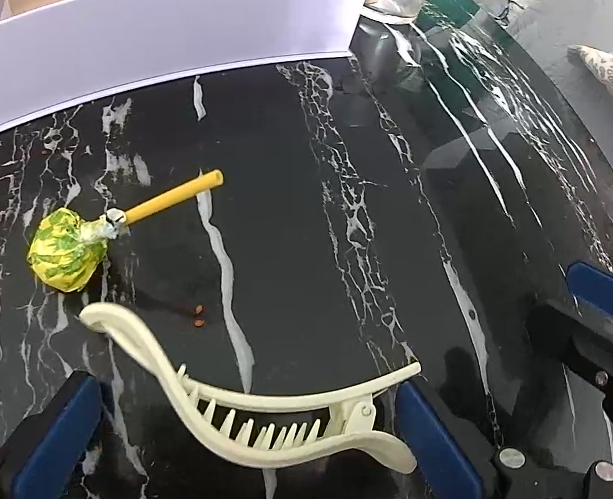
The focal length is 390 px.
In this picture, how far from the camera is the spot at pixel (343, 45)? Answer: It's roughly 212 millimetres from the lens.
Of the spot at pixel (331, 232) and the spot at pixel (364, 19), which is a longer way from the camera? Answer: It's the spot at pixel (364, 19).
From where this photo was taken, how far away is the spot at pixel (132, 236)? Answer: I'd estimate 132 millimetres.
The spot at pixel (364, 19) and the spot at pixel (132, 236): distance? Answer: Estimated: 242 millimetres.
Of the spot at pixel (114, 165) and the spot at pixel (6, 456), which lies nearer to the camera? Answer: the spot at pixel (6, 456)
